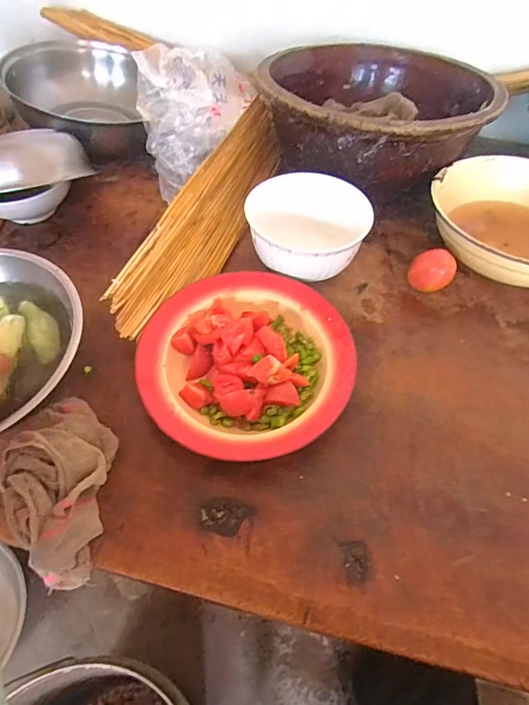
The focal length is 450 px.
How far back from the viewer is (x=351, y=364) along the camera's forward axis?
483 millimetres

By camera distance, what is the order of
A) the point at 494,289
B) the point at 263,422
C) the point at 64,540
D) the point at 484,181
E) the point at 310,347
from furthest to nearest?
the point at 484,181 → the point at 494,289 → the point at 310,347 → the point at 263,422 → the point at 64,540

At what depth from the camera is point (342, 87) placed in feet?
2.659

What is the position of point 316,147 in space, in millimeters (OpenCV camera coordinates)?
(73, -285, 628)

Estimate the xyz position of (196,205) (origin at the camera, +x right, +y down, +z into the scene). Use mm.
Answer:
(-88, -191, 585)

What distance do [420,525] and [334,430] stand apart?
0.396 ft

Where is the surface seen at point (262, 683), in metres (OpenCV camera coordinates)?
(-0.004, 0.628, 0.860)

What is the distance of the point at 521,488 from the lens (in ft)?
1.435

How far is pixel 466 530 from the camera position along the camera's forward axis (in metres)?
0.417

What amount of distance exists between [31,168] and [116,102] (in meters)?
0.306

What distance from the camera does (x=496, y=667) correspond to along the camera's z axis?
1.169 ft

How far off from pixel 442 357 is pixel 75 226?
52.8 centimetres

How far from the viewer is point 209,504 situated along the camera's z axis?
433 mm

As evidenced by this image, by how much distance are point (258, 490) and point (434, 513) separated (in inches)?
6.63

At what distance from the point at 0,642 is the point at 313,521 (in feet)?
2.764

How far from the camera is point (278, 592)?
1.275 feet

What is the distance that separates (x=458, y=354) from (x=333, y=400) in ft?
0.562

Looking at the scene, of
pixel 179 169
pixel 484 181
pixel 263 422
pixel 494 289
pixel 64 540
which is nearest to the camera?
pixel 64 540

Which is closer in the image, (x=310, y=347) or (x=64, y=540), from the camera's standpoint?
(x=64, y=540)

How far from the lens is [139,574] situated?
1.319 ft

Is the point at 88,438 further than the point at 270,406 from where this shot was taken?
No

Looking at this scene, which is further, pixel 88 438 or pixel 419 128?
pixel 419 128

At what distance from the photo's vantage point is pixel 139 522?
1.396 feet
